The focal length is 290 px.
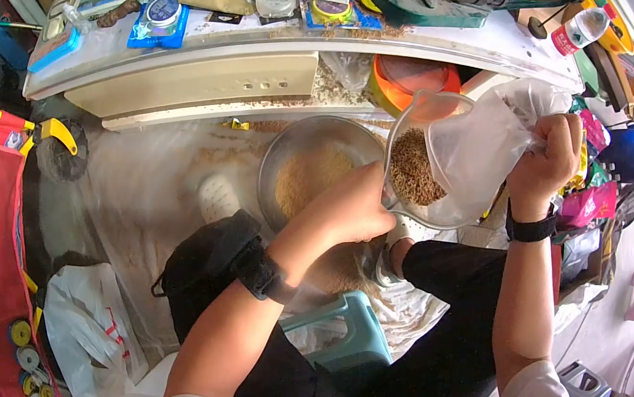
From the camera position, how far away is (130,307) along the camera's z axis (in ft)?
2.328

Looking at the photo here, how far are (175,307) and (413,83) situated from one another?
670 millimetres

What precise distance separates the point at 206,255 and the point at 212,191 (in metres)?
0.477

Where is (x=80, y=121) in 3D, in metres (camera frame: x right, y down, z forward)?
(-0.775, -0.261, 0.701)

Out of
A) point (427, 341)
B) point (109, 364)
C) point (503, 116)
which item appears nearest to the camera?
point (503, 116)

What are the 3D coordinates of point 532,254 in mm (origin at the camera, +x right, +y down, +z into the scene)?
(235, 59, 250)

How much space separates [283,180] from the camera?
0.792 metres

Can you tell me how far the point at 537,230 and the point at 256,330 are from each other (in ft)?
1.000

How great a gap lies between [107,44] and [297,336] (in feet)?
2.820

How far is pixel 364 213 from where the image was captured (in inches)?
10.84

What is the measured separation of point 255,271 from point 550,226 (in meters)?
0.311

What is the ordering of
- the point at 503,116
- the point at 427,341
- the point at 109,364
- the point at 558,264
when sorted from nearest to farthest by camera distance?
the point at 503,116
the point at 427,341
the point at 109,364
the point at 558,264

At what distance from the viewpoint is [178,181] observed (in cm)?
77.8

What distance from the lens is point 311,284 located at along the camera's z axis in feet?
2.555

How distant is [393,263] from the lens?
2.389ft

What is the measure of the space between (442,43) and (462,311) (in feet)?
1.471

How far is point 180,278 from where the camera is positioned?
30.3cm

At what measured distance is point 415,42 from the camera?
0.413 meters

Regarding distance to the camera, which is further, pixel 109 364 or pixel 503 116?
pixel 109 364

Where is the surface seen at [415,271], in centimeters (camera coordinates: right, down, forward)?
(22.3, 16.3, 61.9)

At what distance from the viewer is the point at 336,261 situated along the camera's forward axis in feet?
2.575
